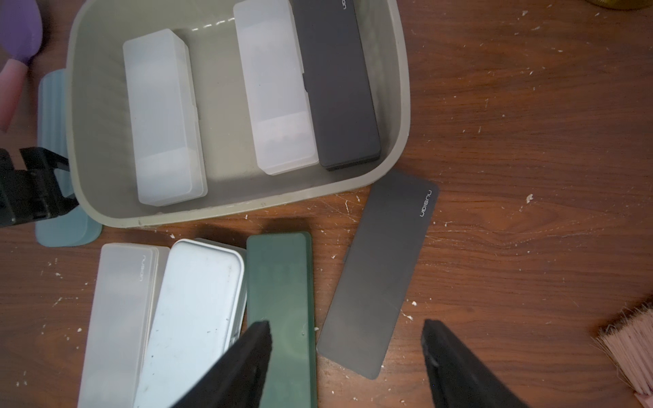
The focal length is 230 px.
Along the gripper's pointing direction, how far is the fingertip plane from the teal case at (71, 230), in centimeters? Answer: 18.3cm
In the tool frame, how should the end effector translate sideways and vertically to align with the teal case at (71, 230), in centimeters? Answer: left by 34.0cm and down by 7.0cm
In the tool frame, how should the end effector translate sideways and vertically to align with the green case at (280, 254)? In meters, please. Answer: left by 0.061m and down by 0.068m
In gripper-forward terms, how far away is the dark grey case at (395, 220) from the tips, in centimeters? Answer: 14.7cm
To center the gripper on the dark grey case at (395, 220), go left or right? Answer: right
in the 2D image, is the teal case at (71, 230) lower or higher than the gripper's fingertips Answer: higher
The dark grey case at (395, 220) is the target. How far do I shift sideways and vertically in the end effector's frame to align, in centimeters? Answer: right by 6.3cm and down by 3.3cm
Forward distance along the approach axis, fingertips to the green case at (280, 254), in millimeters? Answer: 138mm
